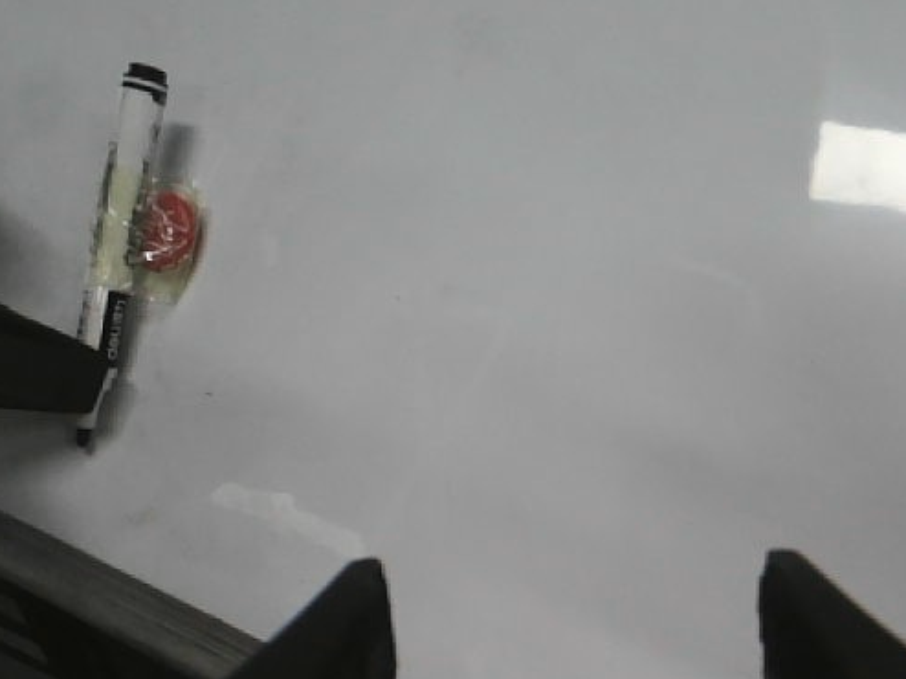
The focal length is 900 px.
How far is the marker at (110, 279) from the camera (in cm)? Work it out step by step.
Real size ≈ 14.3 cm
Endpoints: (82, 446), (146, 66)
Size in the image = √((146 − 82)² + (446 − 66)²) = 385 px
Depth = focal length × real size / size in the image = 900 × 14.3 / 385 = 33.4 cm
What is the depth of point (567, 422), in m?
0.29
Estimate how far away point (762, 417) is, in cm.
27.4
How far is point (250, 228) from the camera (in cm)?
34.3
